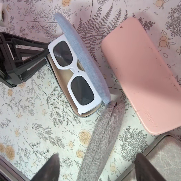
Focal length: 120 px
to point at the pink case near column 146, row 73 how must the gripper move in left right and up down
Use inches. Round it.
Answer:
3 inches to the right and 1 inch up.
how far to the grey fabric case near column 99, row 142 from the fingertips
Use inches. Round it.
Answer:
My estimate: 4 inches.
Looking down the gripper's axis, how far ahead of the tips is the pink case near column 146, row 73? Use inches. Round it.
Answer:
Looks like 4 inches.
